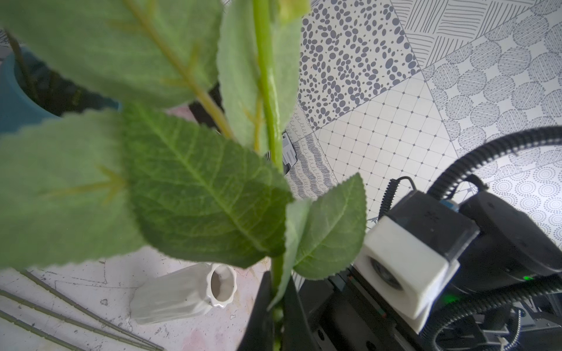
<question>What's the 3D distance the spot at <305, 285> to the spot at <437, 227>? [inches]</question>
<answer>3.7 inches.</answer>
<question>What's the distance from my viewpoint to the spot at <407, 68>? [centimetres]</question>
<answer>55.7 centimetres.</answer>
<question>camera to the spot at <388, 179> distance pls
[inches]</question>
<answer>25.5 inches.</answer>
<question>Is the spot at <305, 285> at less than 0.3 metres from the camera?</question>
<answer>Yep.</answer>
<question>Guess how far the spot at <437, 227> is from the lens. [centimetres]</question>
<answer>8.9 centimetres.</answer>
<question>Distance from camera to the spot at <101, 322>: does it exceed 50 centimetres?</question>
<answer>Nope.</answer>
